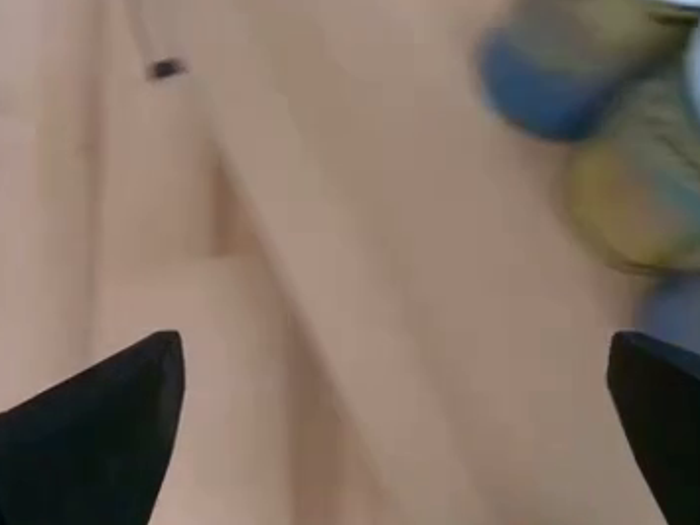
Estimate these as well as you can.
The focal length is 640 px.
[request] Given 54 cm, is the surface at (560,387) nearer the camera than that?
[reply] Yes.
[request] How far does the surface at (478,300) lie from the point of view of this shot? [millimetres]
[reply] I'd say 264 mm.
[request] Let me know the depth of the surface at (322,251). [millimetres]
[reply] Looks like 261 mm.
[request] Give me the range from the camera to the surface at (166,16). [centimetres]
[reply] Around 27.8 cm.
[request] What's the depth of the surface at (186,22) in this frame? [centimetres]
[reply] The surface at (186,22) sits about 27.9 cm away.
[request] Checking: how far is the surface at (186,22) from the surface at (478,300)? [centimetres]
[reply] Just about 17.5 cm.
